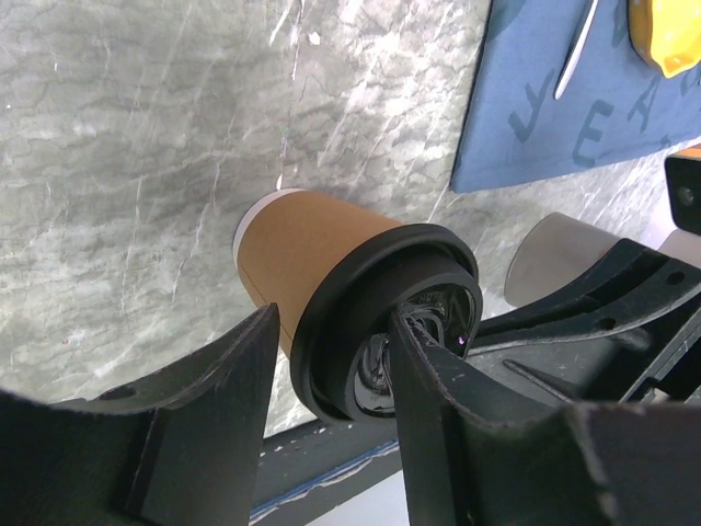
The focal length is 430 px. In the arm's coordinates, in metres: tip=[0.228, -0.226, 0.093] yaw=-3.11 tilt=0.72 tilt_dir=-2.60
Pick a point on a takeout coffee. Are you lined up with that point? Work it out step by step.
Takeout coffee: at (318, 247)
Going straight down, the gripper lands at: (332, 316)
Error right in the picture: about 0.009 m (as if seen from straight overhead; perspective puts the point's pixel left of the landing spot)
Error up in the picture: about 0.015 m
Picture right, in the arm's axes = (cos(yaw), sin(yaw)) = (cos(-3.11), sin(-3.11)) = (-1.000, -0.032)
Picture up, in the arm's axes = (-sin(yaw), cos(yaw)) = (0.032, -1.000)
Move = error right * picture right + error up * picture up = 0.009 * (-1.000, -0.032) + 0.015 * (0.032, -1.000) = (-0.009, -0.015) m
Target = tip + move = (0.228, -0.226) + (-0.009, -0.015) = (0.219, -0.241) m
Distance to move = sqrt((-0.009)^2 + (-0.015)^2) = 0.017 m
Lined up (within 0.02 m)? 0.017 < 0.02, so yes
